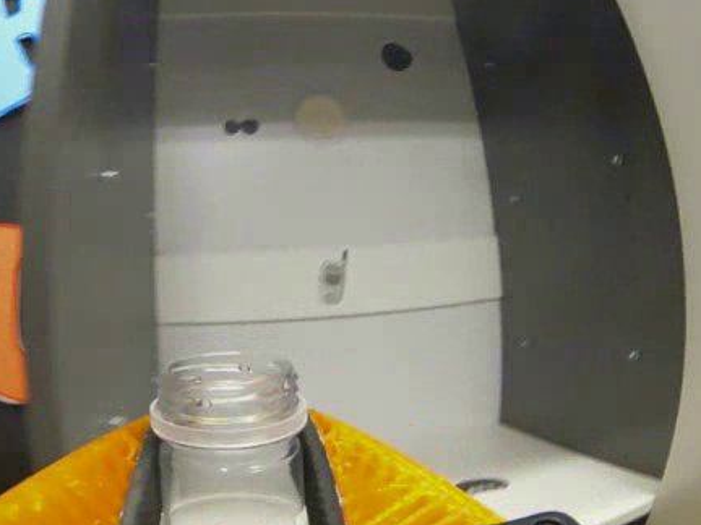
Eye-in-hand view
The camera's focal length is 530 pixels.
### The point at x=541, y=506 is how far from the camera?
about 313 millimetres

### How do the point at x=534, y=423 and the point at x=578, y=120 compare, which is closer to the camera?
the point at x=578, y=120

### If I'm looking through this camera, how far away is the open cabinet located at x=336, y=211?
about 477 millimetres

